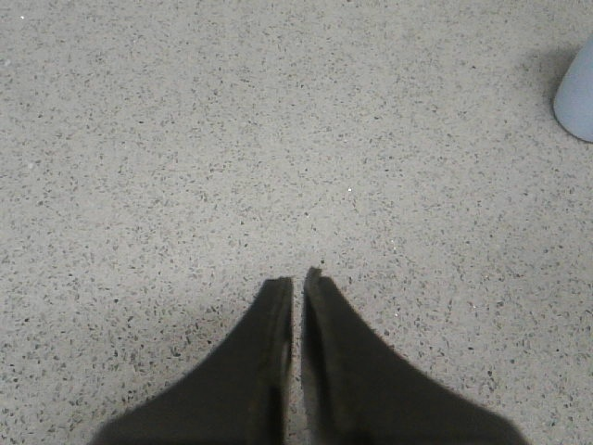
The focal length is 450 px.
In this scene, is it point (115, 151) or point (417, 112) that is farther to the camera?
point (417, 112)

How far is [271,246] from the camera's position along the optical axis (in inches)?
10.94

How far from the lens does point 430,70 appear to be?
352mm

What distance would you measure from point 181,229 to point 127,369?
0.08 metres

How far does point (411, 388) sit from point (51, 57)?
348 millimetres

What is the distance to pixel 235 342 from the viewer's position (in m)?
0.09

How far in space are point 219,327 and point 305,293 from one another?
15.4cm

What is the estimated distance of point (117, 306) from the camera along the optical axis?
255mm

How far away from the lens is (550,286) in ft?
0.93

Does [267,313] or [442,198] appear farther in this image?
[442,198]

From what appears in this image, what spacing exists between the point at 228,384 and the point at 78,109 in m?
0.29

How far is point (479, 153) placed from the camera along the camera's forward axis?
1.056 ft

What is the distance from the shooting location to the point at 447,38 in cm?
37.0

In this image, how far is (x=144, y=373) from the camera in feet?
0.79

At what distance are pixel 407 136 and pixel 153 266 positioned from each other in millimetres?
191

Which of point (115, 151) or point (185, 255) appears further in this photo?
point (115, 151)

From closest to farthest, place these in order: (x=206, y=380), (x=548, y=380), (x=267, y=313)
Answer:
(x=206, y=380) → (x=267, y=313) → (x=548, y=380)

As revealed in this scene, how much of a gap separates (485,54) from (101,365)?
0.35 m

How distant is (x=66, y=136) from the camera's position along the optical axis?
29.9cm

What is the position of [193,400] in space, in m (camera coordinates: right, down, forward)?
(-0.015, 0.028, 0.065)

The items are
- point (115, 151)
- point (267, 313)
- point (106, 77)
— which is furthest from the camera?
point (106, 77)

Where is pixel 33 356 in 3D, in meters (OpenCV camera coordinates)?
(-0.138, 0.081, 0.240)

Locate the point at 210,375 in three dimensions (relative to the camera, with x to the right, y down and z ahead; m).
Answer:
(-0.014, 0.028, 0.073)
